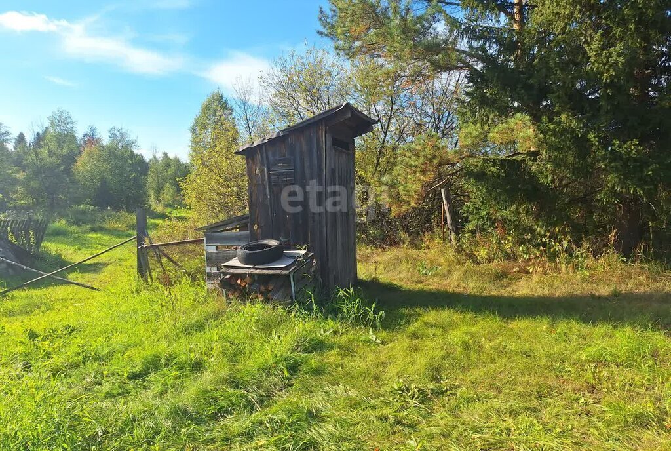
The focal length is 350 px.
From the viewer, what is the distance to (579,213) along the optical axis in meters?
7.50

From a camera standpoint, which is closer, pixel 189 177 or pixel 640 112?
pixel 640 112

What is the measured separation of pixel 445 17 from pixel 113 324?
7414mm

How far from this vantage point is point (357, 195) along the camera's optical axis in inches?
466

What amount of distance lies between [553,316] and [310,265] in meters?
3.57

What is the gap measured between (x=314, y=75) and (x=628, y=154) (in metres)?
10.0

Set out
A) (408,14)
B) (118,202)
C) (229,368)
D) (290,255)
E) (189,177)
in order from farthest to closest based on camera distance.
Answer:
(118,202), (189,177), (408,14), (290,255), (229,368)

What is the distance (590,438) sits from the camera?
2477 millimetres

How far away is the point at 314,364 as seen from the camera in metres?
3.54

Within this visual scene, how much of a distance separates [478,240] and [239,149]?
20.6ft

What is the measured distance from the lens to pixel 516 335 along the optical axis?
4.42 m

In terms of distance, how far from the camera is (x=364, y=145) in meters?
11.9

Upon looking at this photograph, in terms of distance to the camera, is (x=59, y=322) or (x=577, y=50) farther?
(x=577, y=50)

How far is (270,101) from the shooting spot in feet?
45.8

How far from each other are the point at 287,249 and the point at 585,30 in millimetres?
5955

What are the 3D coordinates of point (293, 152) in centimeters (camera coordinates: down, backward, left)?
(-117, -567, 68)

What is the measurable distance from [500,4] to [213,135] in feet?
30.4

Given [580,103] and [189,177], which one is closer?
[580,103]

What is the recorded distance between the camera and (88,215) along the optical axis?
22.2 meters

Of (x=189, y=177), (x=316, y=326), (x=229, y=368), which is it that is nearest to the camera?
(x=229, y=368)

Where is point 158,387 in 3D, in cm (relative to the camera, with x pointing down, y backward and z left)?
(143, -312, 157)

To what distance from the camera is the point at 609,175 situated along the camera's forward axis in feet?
18.8

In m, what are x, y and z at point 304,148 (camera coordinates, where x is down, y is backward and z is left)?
(-1.23, -5.63, 0.50)
